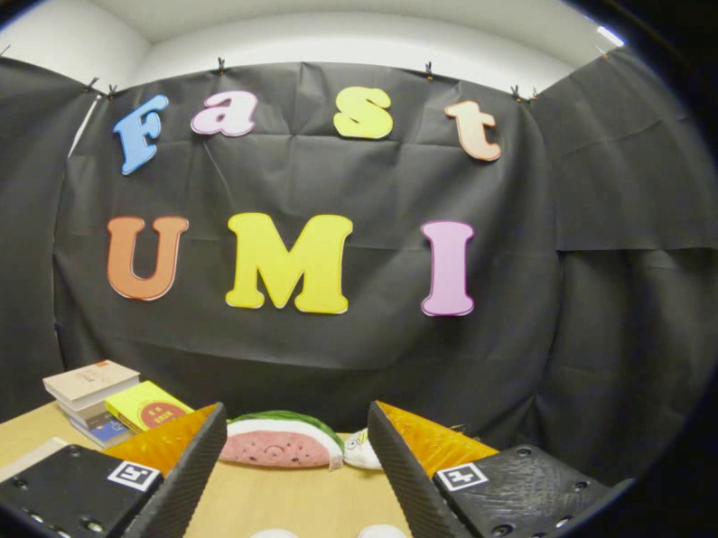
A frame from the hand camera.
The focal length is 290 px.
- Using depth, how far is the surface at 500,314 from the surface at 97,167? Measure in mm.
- approx. 1635 millimeters
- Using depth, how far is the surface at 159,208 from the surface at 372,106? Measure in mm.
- approx. 831 millimeters
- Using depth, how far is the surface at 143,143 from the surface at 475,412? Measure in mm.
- approx. 1648 millimeters
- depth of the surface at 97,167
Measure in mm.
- approx. 747 millimeters
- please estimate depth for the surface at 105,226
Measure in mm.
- approx. 757 millimeters
